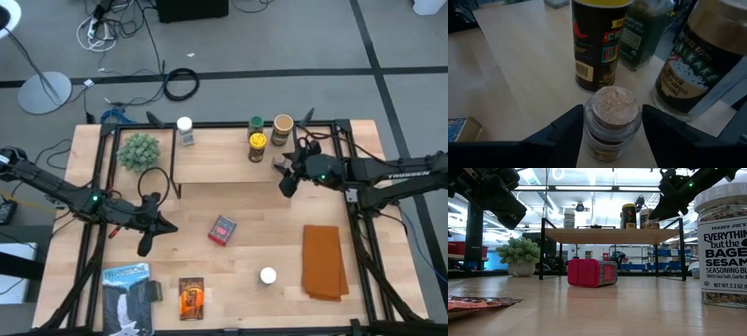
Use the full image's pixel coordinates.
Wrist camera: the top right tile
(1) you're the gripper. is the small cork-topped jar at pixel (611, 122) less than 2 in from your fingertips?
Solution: yes
